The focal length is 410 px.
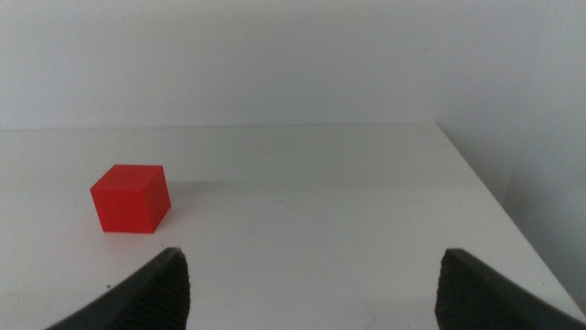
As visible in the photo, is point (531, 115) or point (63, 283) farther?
point (531, 115)

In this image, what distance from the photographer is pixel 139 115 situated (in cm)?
63.5

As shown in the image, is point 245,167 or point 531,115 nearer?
point 245,167

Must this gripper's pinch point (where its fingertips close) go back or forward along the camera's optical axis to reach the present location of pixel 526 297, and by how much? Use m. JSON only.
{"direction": "back", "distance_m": 0.030}

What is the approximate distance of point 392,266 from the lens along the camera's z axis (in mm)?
355

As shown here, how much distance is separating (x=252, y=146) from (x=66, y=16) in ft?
1.014

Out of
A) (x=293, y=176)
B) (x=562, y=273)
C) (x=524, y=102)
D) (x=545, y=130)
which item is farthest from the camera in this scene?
(x=524, y=102)

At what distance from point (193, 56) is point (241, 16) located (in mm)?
88

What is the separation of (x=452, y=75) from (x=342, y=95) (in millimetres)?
158

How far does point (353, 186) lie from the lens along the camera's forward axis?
47.4 cm

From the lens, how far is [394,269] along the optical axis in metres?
0.350

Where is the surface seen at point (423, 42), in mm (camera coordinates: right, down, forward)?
(189, -172, 576)

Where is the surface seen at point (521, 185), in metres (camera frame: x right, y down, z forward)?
(0.357, 0.028, 0.633)

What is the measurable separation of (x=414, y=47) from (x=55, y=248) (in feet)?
1.646

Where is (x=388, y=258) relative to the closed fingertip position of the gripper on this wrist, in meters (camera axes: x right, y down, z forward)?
(0.082, 0.048, 0.244)

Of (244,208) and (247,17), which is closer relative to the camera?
(244,208)

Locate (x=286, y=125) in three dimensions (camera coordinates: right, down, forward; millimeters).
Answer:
(-1, -64, 634)

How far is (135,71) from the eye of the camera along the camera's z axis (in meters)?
0.602

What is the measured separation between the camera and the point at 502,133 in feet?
2.092

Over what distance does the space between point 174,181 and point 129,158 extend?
104 millimetres

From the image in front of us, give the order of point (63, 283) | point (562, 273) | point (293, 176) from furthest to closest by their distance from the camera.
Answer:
point (562, 273), point (293, 176), point (63, 283)

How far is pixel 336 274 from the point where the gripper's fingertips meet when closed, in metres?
0.239

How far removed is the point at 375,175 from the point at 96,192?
11.98 inches

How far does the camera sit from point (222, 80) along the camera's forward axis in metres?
0.604

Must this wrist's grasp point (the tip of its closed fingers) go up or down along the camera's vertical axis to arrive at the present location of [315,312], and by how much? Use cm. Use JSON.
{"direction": "down", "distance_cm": 7.7}

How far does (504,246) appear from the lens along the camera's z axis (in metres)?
0.374

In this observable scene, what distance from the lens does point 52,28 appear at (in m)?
0.578
